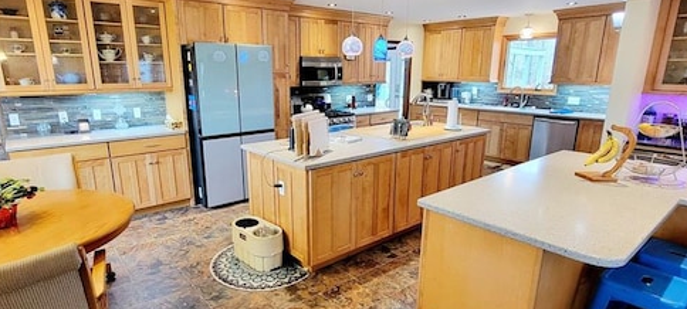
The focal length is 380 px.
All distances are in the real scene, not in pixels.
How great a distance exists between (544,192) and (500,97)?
491 centimetres

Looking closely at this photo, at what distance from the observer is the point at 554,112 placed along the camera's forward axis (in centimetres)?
553

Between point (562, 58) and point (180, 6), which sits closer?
point (180, 6)

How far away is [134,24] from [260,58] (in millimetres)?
1287

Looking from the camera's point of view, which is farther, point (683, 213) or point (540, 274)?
point (683, 213)

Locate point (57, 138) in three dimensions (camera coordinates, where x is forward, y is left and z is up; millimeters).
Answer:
(3484, 2736, 155)

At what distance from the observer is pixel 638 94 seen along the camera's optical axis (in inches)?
143

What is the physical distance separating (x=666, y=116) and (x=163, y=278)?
480 centimetres

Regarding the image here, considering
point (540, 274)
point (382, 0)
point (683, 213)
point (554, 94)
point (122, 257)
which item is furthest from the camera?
point (554, 94)

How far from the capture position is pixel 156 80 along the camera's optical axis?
13.2ft

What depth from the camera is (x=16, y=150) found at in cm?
308

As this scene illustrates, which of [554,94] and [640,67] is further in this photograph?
[554,94]

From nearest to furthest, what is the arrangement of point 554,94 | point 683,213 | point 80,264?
point 80,264
point 683,213
point 554,94

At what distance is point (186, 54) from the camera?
3.75 meters

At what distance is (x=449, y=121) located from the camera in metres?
4.03

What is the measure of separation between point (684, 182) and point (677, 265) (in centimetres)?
62

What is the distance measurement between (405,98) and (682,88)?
413 cm

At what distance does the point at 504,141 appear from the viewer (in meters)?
5.92

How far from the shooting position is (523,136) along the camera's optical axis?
225 inches

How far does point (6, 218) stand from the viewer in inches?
65.6

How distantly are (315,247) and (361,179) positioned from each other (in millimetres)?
603

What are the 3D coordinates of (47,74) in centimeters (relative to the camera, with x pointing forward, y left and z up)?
(341, 276, 75)

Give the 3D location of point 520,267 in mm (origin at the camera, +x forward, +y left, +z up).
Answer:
(1500, -684, -441)
